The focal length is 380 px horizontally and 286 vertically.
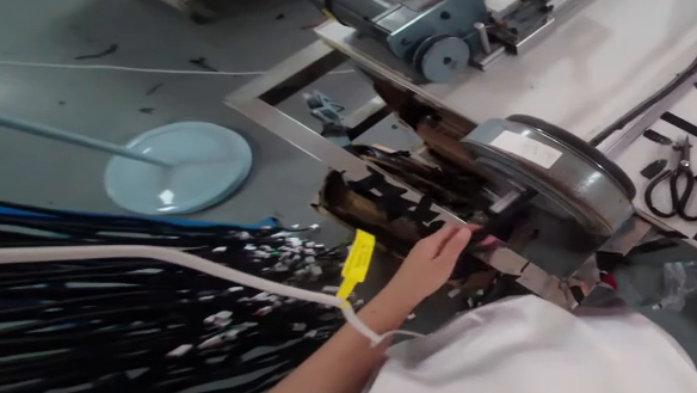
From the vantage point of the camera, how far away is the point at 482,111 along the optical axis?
56.7 centimetres

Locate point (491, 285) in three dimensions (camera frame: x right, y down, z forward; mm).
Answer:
(433, 422, 1318)

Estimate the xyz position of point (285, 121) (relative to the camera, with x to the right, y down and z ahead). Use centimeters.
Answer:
(-8.8, -15.5, 74.3)

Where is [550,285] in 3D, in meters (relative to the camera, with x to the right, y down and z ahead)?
(0.239, 0.164, 0.471)

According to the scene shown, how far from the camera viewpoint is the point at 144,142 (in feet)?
7.00

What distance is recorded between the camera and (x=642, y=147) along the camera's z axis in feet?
1.44

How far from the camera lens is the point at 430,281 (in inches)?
17.08

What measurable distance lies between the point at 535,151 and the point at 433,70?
0.29m

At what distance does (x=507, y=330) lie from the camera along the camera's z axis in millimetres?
401

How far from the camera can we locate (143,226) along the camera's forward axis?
53.16 inches

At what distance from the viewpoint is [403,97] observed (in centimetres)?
84.4

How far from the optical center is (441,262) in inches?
17.12

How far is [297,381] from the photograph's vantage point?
41.0 centimetres
